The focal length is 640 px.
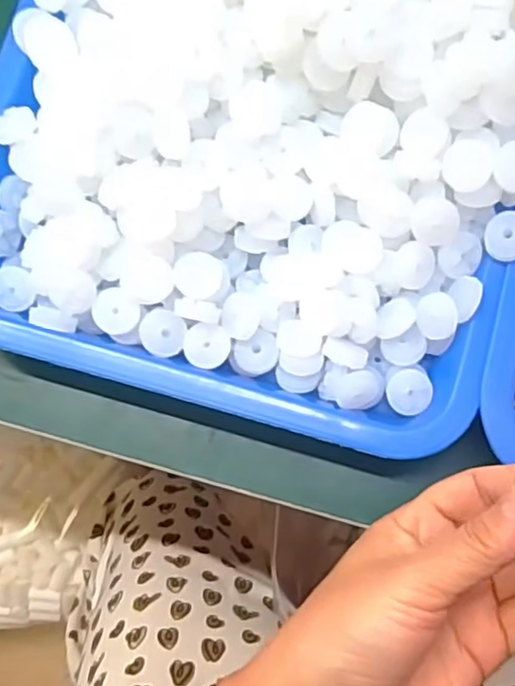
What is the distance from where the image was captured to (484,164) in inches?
10.93

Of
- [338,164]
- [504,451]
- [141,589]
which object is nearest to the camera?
[504,451]

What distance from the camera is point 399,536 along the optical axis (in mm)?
238

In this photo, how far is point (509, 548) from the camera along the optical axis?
202mm

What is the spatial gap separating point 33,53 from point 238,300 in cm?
14.7

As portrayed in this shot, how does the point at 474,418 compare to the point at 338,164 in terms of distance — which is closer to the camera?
the point at 474,418

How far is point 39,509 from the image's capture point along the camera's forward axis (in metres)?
0.856

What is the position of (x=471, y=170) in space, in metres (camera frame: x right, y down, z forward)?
(0.093, -0.072, 0.279)

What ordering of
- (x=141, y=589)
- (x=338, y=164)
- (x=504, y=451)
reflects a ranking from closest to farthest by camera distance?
1. (x=504, y=451)
2. (x=338, y=164)
3. (x=141, y=589)

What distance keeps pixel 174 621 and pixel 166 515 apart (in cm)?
13.5

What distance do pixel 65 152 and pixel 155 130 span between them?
4.3 centimetres

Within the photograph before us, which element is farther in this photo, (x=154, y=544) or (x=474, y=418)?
(x=154, y=544)

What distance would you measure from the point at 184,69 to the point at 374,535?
0.216 m

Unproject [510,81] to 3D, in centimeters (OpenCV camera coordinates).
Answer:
(10.5, -10.5, 27.0)

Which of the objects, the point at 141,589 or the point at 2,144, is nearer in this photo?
the point at 2,144

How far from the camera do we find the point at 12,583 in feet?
2.792

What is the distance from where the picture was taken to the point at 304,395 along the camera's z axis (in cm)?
30.2

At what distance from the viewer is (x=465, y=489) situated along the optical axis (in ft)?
0.801

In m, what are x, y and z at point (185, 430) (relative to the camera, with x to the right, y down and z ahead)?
(-0.035, 0.045, 0.317)

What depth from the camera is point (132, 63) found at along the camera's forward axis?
31.5 centimetres

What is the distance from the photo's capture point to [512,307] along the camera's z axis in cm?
28.3

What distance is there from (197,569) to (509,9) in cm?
45.2

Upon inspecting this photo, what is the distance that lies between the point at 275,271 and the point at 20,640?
0.974m
